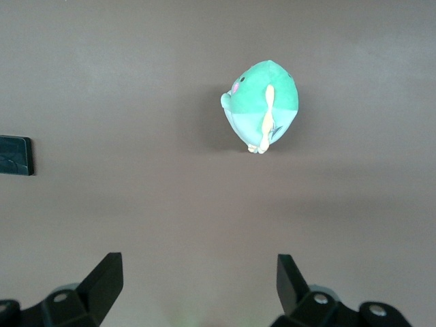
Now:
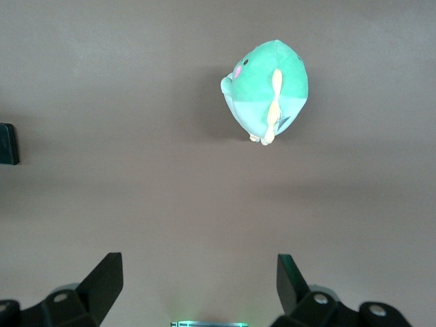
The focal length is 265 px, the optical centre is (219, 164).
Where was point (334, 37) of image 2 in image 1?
[323, 58]
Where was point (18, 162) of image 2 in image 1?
[33, 173]
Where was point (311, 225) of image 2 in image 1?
[308, 233]
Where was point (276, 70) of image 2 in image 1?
[269, 86]
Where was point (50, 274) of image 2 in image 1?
[57, 282]
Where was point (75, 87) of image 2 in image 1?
[88, 104]
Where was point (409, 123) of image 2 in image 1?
[395, 135]
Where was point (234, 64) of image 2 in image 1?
[232, 82]
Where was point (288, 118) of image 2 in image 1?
[281, 127]
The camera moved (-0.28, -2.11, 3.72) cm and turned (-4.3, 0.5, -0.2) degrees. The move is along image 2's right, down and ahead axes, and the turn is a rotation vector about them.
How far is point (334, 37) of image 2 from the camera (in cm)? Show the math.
Same point in image 1: (323, 58)
Lens distortion: small
Corrected for the turn = (323, 58) rotated by (4.3, -0.5, 0.2) degrees = (324, 35)
Disparity in x = 324 − 334 = -10 px
Pixels from centre = 324 − 219 = 105 px
Depth = (focal length × move right − pixels from centre × move ahead) / disparity = (265 × (-0.28) − 105 × 3.72) / (-10) = (-74.2 − 390.6) / (-10) = -464.8 / (-10) = 46.5 cm
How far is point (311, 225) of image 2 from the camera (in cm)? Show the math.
Same point in image 1: (308, 233)
Lens distortion: small
Corrected for the turn = (308, 233) rotated by (4.3, -0.5, 0.2) degrees = (304, 212)
Disparity in y = 212 − 225 = -13 px
Pixels from centre = 212 − 164 = 48 px
Depth = (focal length × move down − pixels from centre × move ahead) / disparity = (265 × (-2.11) − 48 × 3.72) / (-13) = (-559.15 − 178.56) / (-13) = -737.71 / (-13) = 56.7 cm
